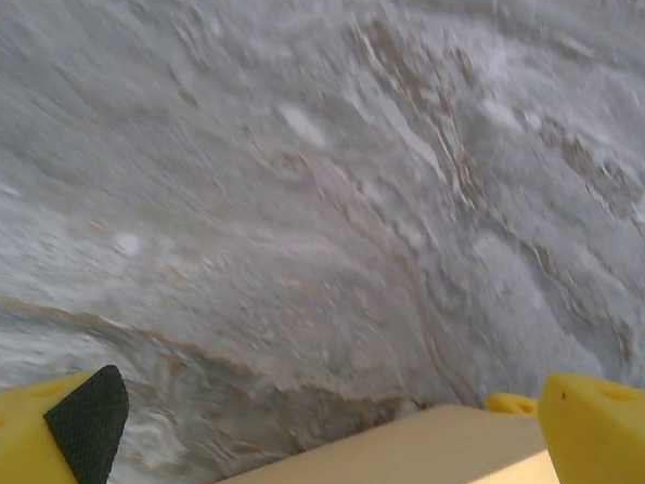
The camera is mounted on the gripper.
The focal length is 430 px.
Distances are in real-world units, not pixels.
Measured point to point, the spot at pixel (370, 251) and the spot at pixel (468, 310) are 0.08 metres apart.
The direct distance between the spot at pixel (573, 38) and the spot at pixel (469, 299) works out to 0.25 metres.
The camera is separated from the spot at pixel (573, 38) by 0.35 metres.
